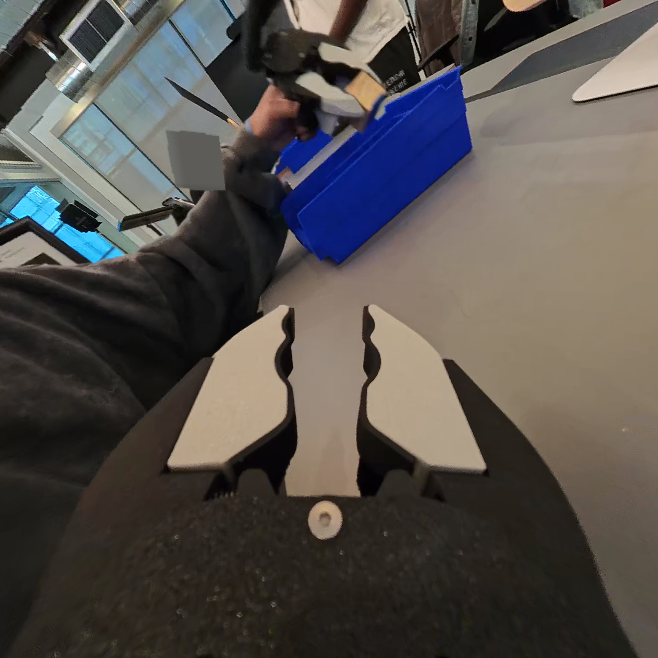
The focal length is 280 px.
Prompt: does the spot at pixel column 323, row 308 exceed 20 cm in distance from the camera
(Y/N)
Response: Y

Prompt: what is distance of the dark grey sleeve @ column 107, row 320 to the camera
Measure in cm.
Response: 34.9 cm, roughly.

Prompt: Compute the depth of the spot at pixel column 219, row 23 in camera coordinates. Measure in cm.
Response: About 369.1 cm from the camera.

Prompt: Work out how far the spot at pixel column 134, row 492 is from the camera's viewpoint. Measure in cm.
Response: That's 5.6 cm.

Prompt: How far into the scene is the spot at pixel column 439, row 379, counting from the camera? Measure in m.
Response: Roughly 0.085 m.

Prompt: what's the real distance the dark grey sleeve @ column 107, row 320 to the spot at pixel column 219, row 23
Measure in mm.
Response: 5404 mm or so.

